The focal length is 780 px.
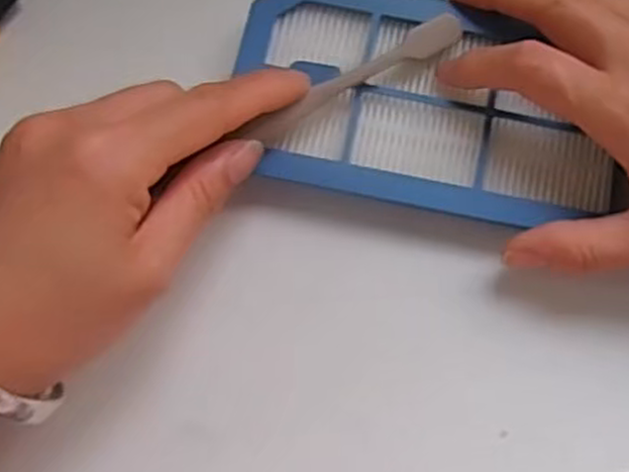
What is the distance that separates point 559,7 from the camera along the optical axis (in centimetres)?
27.1

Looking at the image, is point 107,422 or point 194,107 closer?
point 194,107

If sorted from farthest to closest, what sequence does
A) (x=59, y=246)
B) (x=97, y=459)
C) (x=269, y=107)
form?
(x=97, y=459) > (x=269, y=107) > (x=59, y=246)

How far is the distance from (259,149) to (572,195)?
122 mm

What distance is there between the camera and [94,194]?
24.6 centimetres

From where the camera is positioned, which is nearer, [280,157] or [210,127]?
[210,127]

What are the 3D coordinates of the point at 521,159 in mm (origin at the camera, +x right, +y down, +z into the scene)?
(83, -31, 301)

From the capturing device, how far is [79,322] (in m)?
0.259

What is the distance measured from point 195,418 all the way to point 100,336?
6.2 cm

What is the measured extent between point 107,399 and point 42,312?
0.072 metres

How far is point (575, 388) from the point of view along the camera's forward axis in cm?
30.3

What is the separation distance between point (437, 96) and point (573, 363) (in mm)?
119

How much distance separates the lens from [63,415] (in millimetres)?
315

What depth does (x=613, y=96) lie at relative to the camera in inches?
10.02

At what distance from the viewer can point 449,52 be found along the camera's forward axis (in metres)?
0.302

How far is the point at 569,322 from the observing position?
0.306 m

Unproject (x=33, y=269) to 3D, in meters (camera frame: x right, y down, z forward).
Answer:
(-0.083, 0.009, 0.247)

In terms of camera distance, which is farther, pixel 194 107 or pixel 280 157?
pixel 280 157

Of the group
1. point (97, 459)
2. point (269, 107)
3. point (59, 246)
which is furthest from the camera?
point (97, 459)

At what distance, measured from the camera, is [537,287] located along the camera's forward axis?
305mm

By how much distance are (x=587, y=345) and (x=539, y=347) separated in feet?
0.064

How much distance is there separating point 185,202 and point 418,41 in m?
0.110

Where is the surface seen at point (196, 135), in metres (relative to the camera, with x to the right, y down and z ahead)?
(-0.039, -0.035, 0.266)
